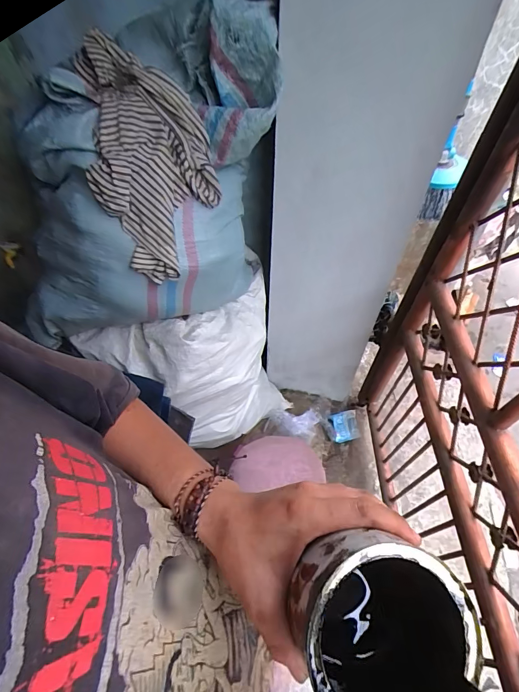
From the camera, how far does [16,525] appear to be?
169mm

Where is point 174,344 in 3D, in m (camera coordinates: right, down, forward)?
(-0.194, -0.003, 0.826)

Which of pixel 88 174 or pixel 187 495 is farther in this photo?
pixel 88 174

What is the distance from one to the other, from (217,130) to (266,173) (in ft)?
0.801

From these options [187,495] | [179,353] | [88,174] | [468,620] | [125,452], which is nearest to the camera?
[468,620]

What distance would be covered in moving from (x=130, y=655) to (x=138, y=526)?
0.211 ft

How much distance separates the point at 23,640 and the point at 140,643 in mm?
77

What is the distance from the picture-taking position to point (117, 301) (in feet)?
2.478

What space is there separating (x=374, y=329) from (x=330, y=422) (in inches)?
18.78

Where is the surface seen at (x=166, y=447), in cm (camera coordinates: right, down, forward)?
(-8.3, 9.1, 32.2)

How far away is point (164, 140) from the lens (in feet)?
2.164

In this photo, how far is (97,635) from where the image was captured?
181 mm

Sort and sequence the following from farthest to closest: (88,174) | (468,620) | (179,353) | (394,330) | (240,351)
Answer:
(394,330) → (240,351) → (179,353) → (88,174) → (468,620)

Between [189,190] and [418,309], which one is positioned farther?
[418,309]

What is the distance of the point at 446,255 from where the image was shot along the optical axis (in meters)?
0.849

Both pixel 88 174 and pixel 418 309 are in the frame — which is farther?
pixel 418 309

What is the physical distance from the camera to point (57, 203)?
2.382 feet

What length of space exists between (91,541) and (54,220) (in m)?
0.747

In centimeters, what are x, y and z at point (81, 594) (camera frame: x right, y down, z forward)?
(-8.7, 12.2, 17.7)

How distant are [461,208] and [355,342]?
531 millimetres

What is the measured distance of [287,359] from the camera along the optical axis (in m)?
1.337

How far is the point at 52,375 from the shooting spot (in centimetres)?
24.3

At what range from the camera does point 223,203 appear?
740mm
